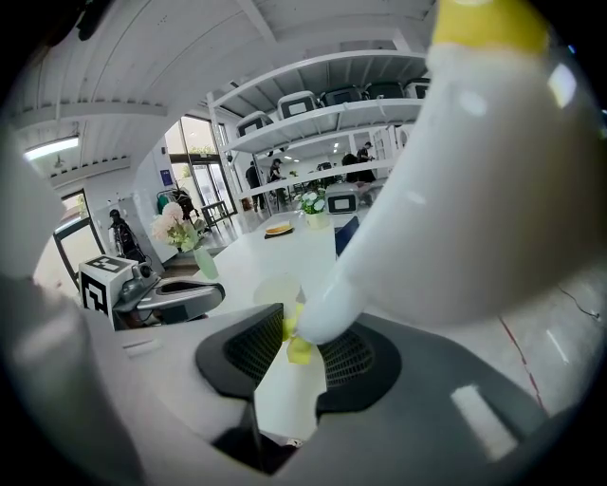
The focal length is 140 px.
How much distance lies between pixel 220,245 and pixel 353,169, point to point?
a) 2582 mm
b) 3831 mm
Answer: a
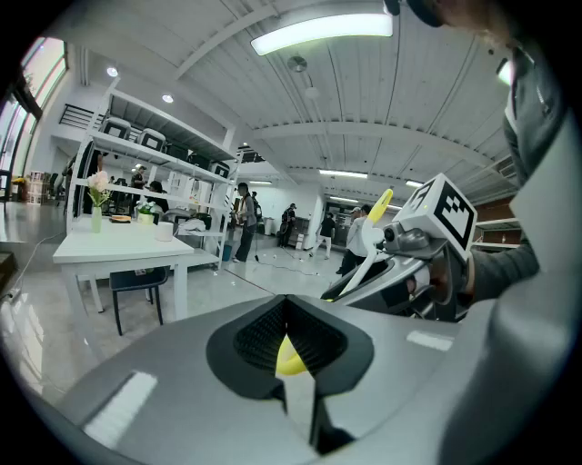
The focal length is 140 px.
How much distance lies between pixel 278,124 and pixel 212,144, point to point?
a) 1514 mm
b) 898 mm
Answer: a
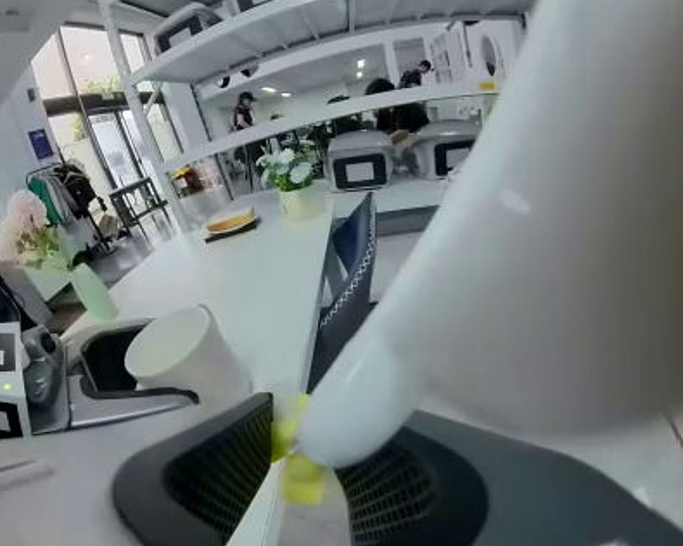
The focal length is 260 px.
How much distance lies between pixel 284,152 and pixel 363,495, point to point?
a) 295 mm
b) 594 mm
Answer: b
